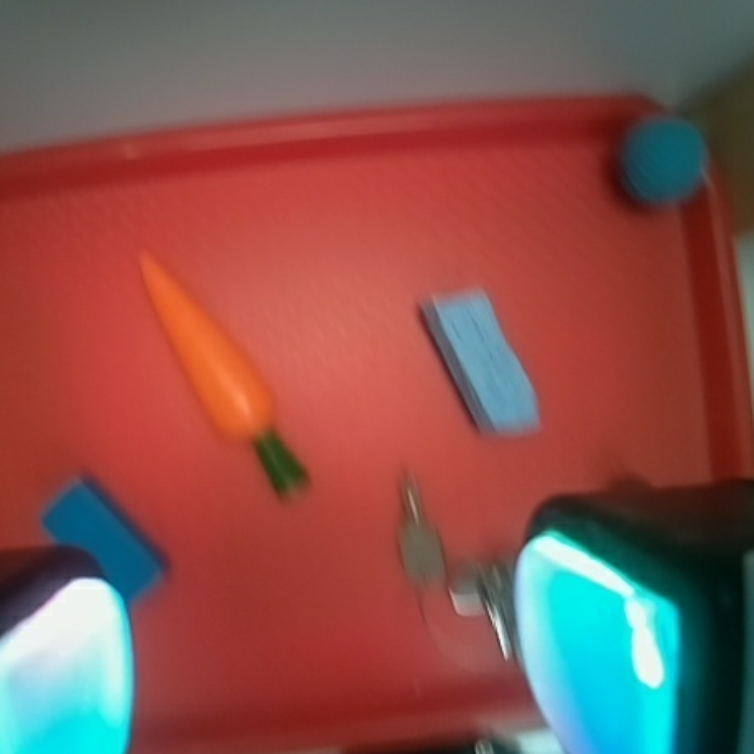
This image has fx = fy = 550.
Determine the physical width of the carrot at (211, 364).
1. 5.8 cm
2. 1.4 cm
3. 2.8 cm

3

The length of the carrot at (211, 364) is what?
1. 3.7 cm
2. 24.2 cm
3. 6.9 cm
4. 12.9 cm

4

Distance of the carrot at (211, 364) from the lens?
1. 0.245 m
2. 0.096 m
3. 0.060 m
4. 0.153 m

1

